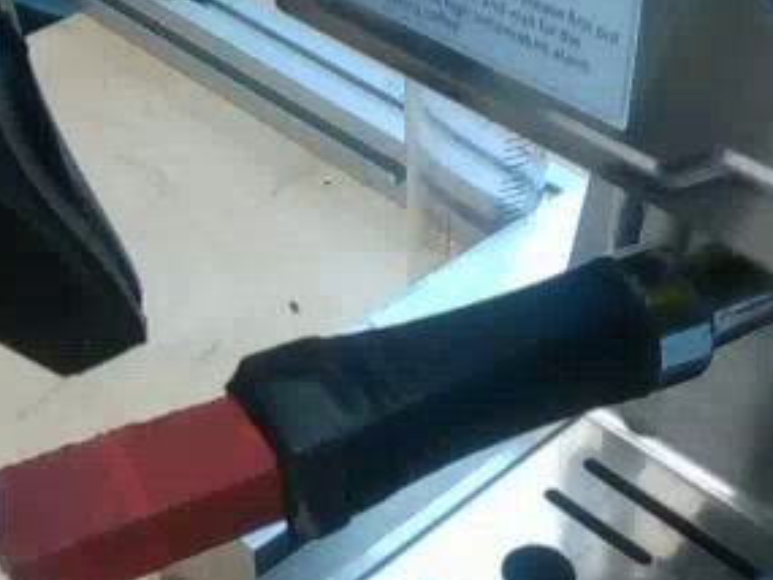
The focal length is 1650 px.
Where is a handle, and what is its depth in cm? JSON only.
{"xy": [367, 413], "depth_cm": 27.4}
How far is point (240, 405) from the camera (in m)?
0.278
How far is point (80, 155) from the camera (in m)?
0.671
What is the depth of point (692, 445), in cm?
44.3
